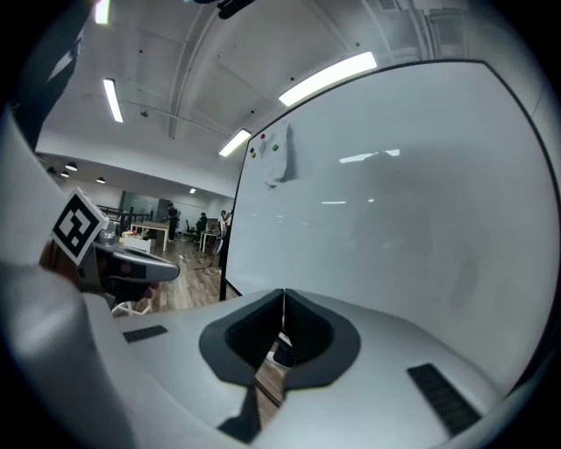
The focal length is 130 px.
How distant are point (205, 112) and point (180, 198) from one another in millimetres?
3337

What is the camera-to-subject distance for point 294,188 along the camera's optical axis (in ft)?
1.362

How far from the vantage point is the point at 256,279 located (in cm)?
49.3

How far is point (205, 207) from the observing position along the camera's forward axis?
480.1 centimetres

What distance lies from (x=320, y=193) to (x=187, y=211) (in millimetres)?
5538

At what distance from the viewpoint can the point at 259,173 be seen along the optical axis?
0.587m

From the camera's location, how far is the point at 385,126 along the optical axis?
22.9 centimetres

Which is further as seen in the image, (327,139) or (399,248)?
(327,139)

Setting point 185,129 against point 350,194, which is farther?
point 185,129

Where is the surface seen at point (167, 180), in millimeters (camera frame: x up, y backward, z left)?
(1184, -2777, 3070)

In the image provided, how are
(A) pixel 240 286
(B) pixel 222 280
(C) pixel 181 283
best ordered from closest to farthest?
1. (A) pixel 240 286
2. (B) pixel 222 280
3. (C) pixel 181 283

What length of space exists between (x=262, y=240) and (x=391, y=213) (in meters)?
0.412

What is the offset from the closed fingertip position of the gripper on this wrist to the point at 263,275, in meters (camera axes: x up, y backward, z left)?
(-0.134, -0.357, 0.065)

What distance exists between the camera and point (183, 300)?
1439 millimetres

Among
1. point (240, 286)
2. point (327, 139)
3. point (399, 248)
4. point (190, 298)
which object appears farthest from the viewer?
point (190, 298)

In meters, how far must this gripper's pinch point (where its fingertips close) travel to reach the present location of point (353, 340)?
0.074

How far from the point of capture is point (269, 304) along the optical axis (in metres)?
0.088

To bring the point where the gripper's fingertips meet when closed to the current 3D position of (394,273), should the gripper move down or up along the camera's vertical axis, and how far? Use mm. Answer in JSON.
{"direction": "down", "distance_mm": 38}

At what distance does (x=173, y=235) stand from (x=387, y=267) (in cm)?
578.4

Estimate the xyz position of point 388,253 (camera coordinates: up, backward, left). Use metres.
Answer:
(-0.054, -0.211, -0.201)

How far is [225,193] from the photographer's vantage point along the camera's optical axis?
12.976ft

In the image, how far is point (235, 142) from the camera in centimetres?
236.3

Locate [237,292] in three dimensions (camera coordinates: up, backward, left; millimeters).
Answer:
(-331, -586, 224)

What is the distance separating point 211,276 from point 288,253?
2.823 m

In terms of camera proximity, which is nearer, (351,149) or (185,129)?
(351,149)

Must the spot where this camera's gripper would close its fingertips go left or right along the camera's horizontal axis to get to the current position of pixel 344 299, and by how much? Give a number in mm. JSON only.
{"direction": "right", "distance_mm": 142}

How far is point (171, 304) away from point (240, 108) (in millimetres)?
3427
